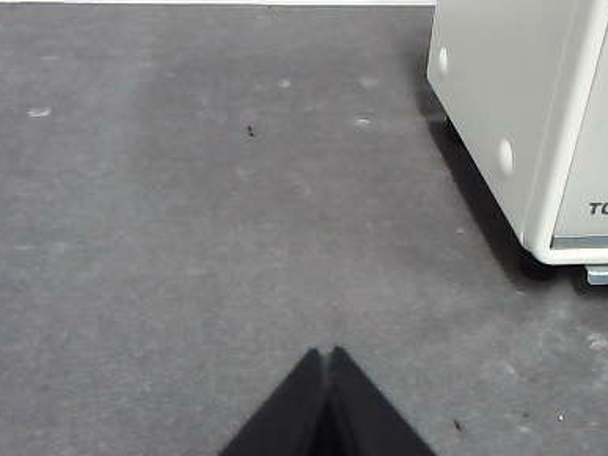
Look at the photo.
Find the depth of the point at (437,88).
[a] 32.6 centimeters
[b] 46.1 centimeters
b
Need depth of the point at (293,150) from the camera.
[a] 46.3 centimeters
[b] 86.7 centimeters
a
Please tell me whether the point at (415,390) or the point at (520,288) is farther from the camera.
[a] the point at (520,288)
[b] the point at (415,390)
a
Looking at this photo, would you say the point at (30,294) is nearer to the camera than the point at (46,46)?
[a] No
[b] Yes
b
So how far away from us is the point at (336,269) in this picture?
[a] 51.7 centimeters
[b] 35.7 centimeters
b
